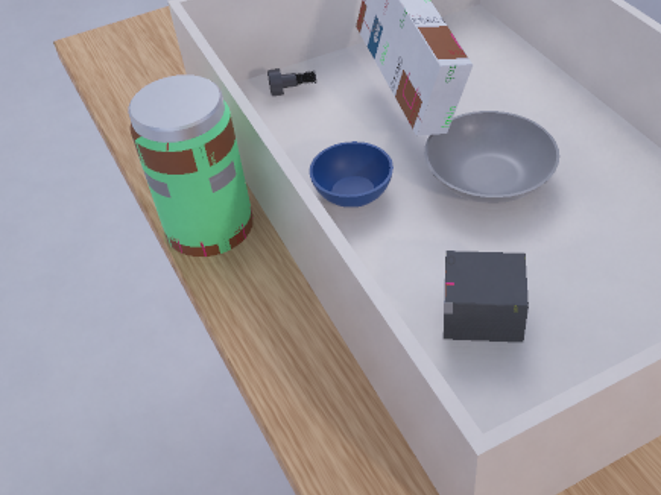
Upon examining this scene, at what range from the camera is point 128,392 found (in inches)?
60.68

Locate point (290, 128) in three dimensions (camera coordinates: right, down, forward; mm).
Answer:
(-43, -130, 861)

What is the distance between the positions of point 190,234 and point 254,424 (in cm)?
82.4

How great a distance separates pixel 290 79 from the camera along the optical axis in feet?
2.917

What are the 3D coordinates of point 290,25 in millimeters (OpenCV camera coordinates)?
(-46, -257, 908)

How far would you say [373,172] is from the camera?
2.577ft

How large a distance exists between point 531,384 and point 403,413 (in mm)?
113

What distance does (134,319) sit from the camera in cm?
166.4

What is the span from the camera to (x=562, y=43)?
2.867 feet

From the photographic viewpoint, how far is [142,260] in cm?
177.9

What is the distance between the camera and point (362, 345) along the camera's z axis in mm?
608

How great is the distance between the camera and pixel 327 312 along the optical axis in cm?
68.1

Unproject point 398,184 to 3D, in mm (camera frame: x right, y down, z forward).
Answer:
(68, -63, 784)

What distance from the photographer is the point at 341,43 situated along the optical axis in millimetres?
955
